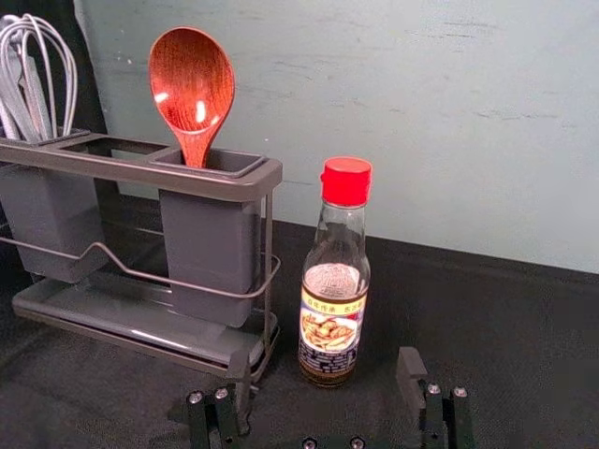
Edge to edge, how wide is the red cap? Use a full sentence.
The width of the red cap is 2.8 cm.

